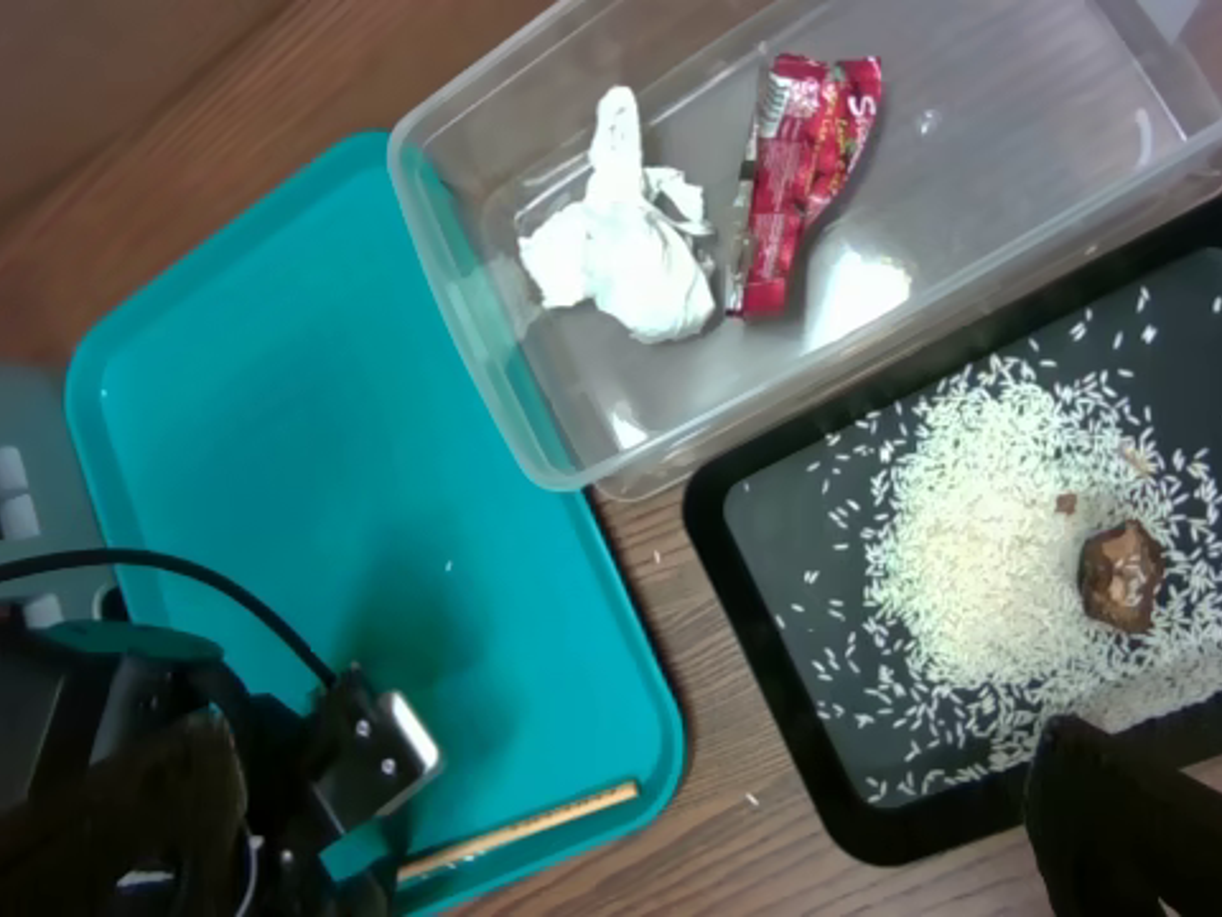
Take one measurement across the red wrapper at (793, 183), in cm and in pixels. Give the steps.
Real span ≈ 4.4 cm
Edges: (741, 171), (835, 194)
Span in pixels = √((835 − 741)² + (194 − 171)²) = 97 px
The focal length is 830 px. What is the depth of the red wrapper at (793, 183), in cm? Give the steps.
Distance from the camera = focal length × real span / span in pixels = 830 × 4.4 / 97 = 37.6 cm
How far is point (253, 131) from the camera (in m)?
0.523
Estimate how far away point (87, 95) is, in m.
0.522
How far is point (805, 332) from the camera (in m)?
0.397
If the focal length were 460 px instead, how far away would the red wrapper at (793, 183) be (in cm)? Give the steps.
Distance from the camera = focal length × real span / span in pixels = 460 × 4.4 / 97 = 20.9 cm
